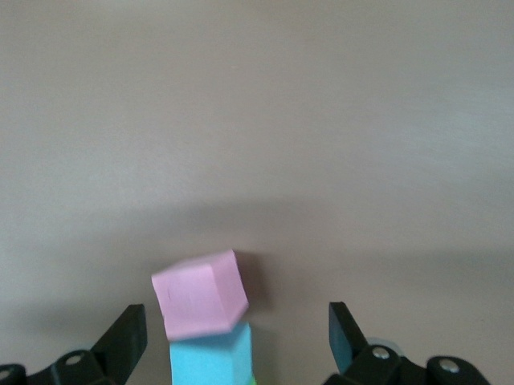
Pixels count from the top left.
(1) Where in the image can you see a pink block?
Solution: (199, 294)
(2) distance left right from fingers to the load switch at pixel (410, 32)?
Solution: not in frame
